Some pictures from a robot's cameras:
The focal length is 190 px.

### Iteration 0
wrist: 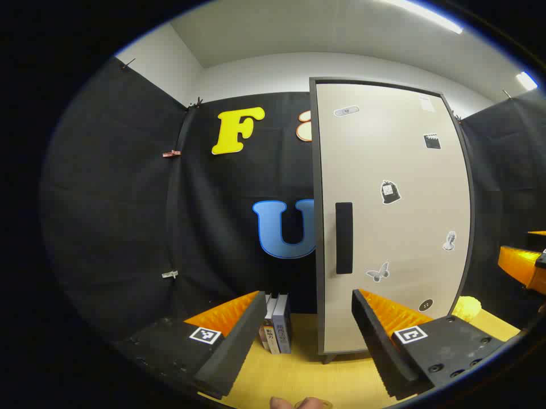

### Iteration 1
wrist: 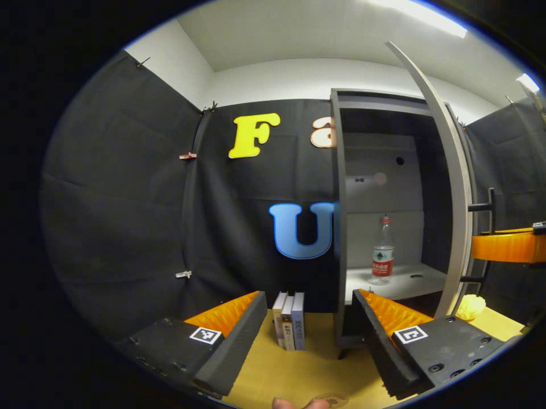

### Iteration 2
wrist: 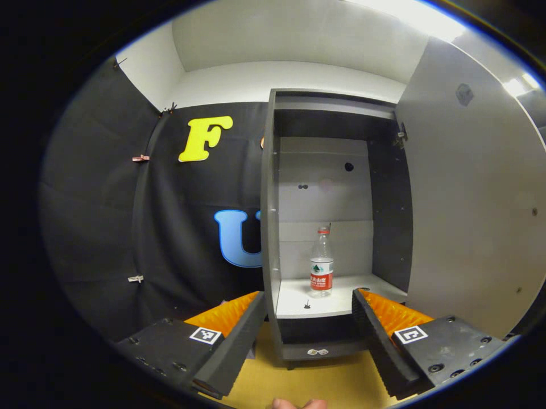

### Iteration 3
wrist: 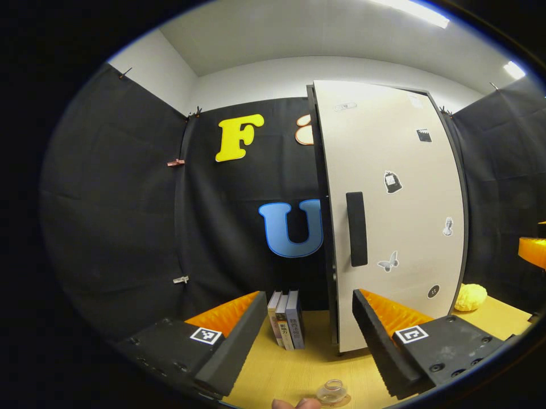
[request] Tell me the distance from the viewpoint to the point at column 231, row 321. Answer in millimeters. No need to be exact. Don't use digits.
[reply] Ninety-five millimetres
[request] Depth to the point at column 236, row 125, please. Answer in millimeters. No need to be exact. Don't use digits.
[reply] Nine hundred forty-eight millimetres
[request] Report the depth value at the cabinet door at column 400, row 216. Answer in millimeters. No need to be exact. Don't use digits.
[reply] Three hundred nine millimetres
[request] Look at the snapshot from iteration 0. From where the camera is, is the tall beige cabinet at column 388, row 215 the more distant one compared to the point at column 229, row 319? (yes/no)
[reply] Yes
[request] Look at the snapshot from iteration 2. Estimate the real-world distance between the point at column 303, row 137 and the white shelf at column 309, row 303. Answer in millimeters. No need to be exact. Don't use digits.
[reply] Six hundred fifty-three millimetres
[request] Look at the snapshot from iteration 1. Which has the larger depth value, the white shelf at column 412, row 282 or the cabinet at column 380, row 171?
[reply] The cabinet
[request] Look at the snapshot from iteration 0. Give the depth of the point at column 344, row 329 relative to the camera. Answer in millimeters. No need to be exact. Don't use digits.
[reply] Three hundred millimetres
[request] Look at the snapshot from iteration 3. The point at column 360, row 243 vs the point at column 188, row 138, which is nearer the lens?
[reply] The point at column 360, row 243
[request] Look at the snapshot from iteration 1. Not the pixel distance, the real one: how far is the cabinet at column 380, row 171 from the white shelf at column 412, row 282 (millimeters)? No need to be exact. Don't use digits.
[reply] Four hundred seventy-seven millimetres
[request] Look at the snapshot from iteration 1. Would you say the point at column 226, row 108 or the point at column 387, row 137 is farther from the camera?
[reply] The point at column 226, row 108
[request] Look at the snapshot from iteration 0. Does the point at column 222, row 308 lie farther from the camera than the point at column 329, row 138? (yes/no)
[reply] No
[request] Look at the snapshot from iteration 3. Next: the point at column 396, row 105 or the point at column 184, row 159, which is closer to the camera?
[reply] The point at column 396, row 105
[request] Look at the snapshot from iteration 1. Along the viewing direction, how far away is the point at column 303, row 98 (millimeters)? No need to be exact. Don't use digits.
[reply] Nine hundred thirty-three millimetres
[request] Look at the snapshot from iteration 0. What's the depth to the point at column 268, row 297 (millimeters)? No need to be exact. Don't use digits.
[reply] Five hundred seventy-one millimetres
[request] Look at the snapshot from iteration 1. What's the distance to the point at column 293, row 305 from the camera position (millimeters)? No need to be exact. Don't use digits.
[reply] Four hundred eighty-eight millimetres
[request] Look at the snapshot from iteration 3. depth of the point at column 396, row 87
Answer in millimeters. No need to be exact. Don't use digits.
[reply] Three hundred thirty-two millimetres
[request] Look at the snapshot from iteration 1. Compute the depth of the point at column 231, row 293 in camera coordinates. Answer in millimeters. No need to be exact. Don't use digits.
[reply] Eight hundred sixty millimetres
